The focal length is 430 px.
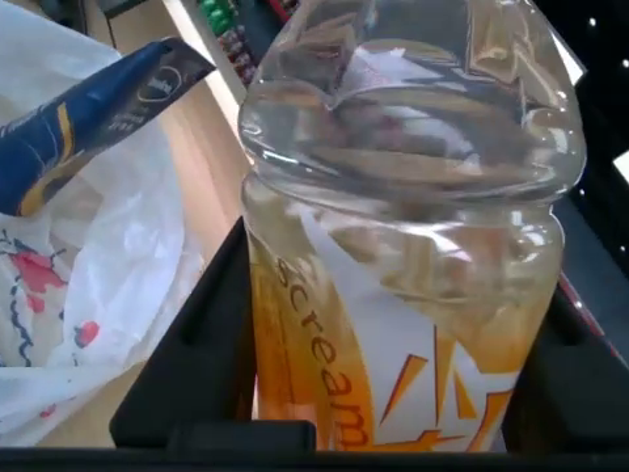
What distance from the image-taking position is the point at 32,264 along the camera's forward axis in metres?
0.332

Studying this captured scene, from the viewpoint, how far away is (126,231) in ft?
1.200

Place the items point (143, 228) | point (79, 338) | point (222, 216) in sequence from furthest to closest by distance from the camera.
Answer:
1. point (222, 216)
2. point (143, 228)
3. point (79, 338)

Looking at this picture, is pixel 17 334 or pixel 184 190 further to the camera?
pixel 184 190

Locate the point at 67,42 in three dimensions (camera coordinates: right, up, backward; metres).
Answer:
(-0.181, 0.142, -0.320)

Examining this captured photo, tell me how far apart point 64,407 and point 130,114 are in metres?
0.186

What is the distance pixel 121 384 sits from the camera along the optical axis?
340 millimetres

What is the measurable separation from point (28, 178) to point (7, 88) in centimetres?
9.2

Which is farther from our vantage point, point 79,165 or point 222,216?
point 222,216

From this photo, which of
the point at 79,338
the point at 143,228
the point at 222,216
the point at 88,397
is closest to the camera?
the point at 88,397

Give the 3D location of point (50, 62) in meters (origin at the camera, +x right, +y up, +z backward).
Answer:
(-0.195, 0.128, -0.323)

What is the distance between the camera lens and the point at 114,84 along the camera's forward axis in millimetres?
265

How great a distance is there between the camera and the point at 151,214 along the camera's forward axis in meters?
0.371

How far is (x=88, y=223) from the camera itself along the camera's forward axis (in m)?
0.361

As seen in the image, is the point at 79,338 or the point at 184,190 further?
the point at 184,190

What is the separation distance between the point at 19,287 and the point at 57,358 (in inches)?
2.39

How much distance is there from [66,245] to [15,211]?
58 mm

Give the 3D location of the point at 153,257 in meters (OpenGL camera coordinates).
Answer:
(-0.136, -0.019, -0.370)

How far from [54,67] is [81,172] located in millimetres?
79

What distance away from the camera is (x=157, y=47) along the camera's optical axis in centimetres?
25.9

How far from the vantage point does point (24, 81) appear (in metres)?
0.327

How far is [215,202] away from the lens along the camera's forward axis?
21.62 inches

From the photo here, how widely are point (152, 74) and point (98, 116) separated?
4.3 centimetres
